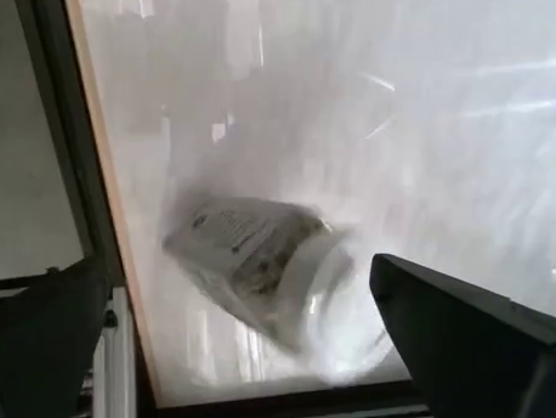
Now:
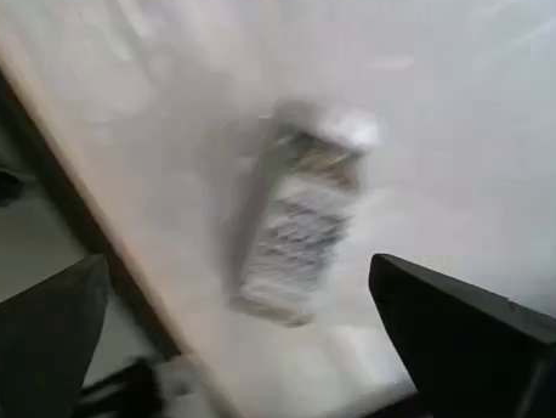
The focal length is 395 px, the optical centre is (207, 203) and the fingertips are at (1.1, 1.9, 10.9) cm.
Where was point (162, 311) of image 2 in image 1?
[121, 228]
